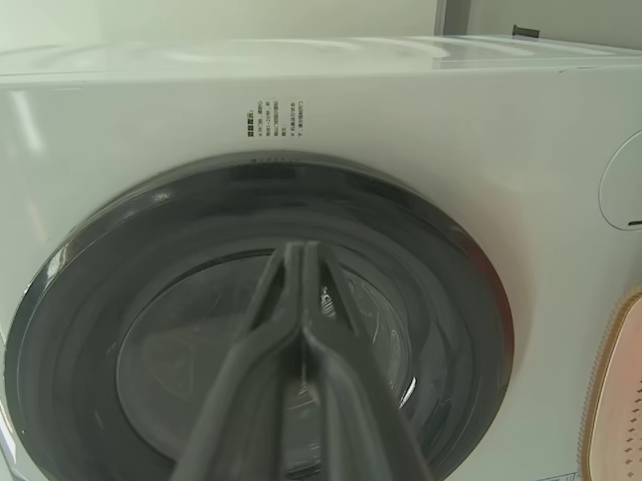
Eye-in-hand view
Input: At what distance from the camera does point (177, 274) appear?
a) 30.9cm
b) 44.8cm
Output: b
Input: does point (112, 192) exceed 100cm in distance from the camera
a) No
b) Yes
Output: a
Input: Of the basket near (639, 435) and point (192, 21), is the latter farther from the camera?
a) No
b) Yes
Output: b
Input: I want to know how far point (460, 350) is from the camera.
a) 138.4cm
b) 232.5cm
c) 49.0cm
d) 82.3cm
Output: c
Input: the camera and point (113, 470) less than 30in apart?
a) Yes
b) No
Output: a
